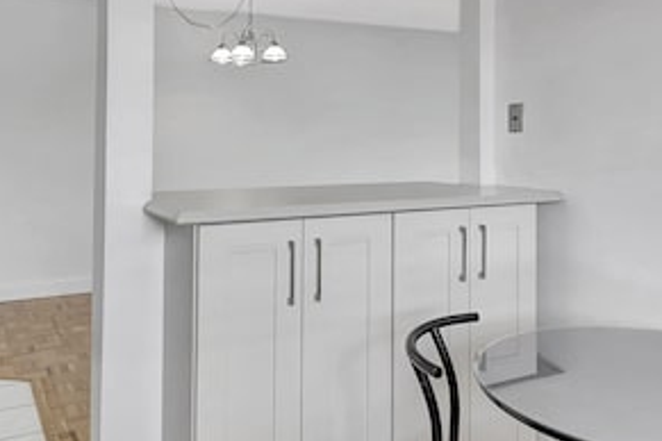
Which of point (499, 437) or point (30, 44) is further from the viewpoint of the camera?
point (30, 44)

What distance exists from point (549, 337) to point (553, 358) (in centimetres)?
18

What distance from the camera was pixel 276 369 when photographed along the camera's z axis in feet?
6.49

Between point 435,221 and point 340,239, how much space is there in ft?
1.21

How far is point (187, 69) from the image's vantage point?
594 centimetres

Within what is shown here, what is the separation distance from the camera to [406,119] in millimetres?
7128

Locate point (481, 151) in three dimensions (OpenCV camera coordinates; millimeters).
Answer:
(644, -307, 2756)

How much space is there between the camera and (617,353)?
172cm

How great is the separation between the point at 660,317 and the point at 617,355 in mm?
614

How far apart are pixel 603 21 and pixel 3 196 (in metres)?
4.80

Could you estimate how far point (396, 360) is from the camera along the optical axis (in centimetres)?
217

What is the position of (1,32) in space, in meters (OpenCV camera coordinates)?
(-2.63, -1.52, 5.11)

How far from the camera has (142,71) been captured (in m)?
2.00

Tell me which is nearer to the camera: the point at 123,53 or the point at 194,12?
the point at 123,53

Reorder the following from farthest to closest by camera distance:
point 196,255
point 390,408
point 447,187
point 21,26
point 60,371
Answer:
point 21,26
point 60,371
point 447,187
point 390,408
point 196,255

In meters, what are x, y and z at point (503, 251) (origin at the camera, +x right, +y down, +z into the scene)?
(0.62, 0.10, 2.36)

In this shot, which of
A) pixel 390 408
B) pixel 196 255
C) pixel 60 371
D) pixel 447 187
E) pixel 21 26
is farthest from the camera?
pixel 21 26

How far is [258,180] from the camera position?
6.44m

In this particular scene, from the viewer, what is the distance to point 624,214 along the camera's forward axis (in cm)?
229

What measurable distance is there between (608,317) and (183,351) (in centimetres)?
149

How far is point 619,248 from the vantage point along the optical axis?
2.32 m

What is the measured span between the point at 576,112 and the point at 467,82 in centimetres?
52

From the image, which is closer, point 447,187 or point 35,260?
point 447,187
